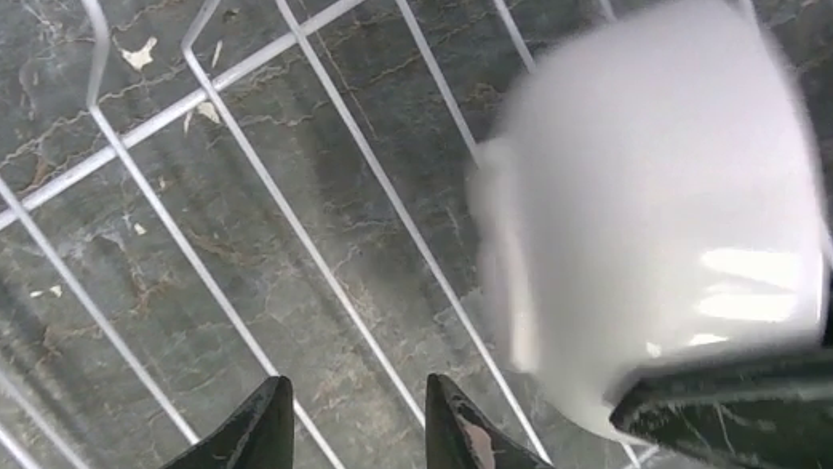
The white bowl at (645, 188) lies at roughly 126 millimeters from the camera.
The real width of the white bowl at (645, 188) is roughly 70 millimeters.
